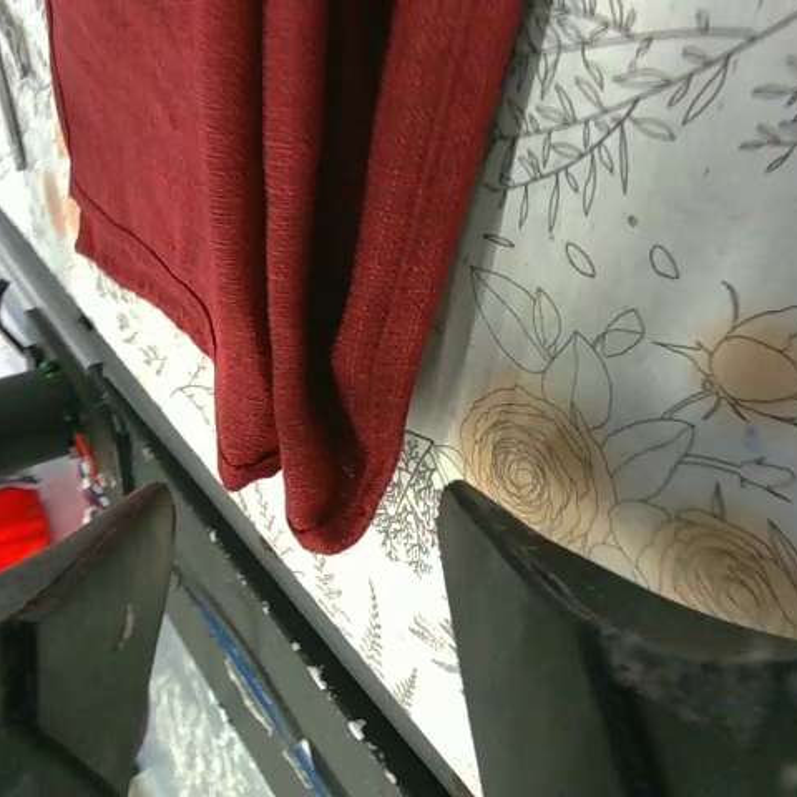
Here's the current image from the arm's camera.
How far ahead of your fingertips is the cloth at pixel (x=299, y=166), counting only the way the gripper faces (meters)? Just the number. 0.041
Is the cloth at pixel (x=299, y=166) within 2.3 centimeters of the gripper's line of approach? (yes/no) no
